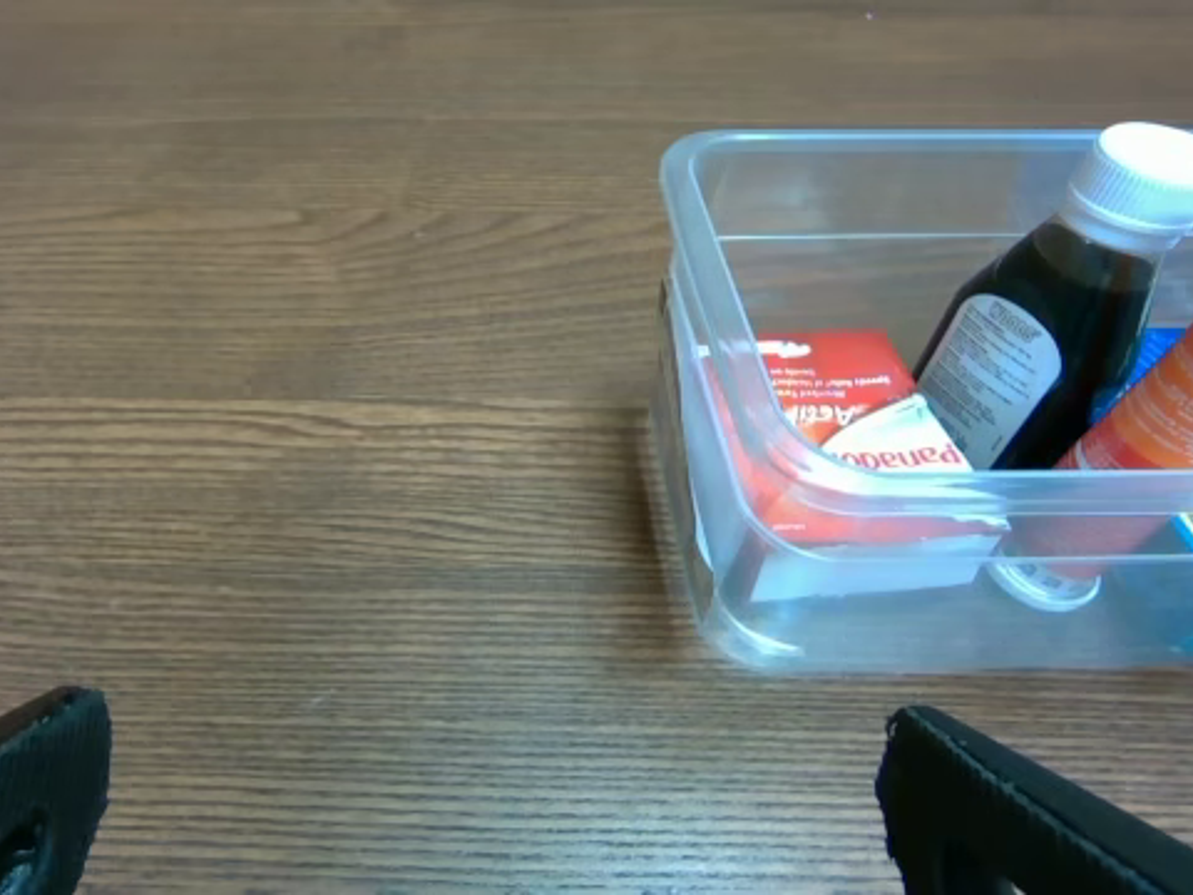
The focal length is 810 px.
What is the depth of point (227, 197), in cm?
38.0
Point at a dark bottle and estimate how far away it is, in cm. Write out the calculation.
Pixel: (1027, 351)
Opposite edges: (1018, 246), (1137, 339)
Size in pixels = sqrt((1137 - 1018)^2 + (339 - 246)^2) = 151 px
Real size: about 4.1 cm
Depth = focal length * real size / size in pixels = 810 * 4.1 / 151 = 22.0 cm
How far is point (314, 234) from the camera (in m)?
0.362
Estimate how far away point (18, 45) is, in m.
0.477
